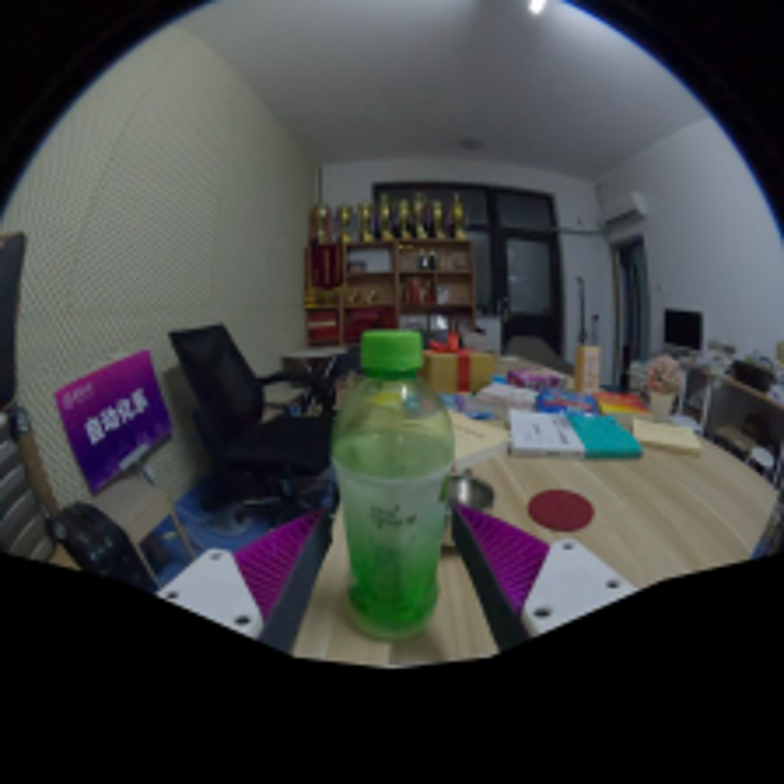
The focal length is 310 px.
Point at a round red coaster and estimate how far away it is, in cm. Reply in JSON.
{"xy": [558, 509], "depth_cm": 31.3}
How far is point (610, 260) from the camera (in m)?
2.994
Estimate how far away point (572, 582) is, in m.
0.067
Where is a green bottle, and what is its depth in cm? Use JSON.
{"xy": [393, 442], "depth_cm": 13.0}
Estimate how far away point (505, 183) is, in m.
2.872
